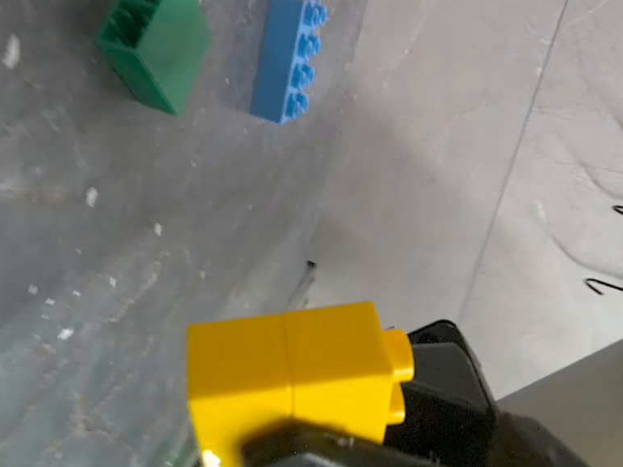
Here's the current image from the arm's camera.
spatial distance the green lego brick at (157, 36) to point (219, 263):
19 centimeters
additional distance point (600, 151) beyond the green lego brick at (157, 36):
41 centimeters
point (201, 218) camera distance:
27 centimeters
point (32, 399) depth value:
18 centimeters
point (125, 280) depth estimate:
22 centimeters
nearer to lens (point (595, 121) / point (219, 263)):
point (219, 263)
